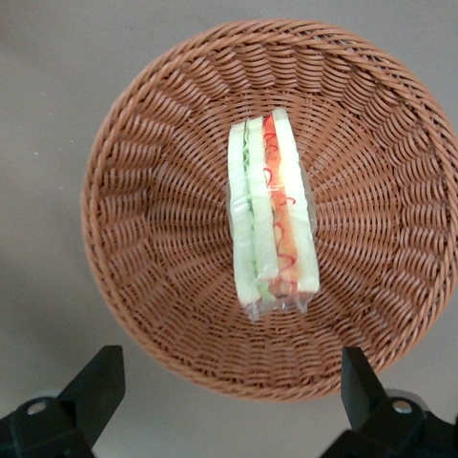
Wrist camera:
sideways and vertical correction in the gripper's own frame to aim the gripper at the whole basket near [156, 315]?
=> Shift 7.9 cm to the left and 4.3 cm down.
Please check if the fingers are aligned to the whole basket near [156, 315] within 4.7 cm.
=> no
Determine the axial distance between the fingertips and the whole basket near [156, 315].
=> That'd be 15.0 cm.
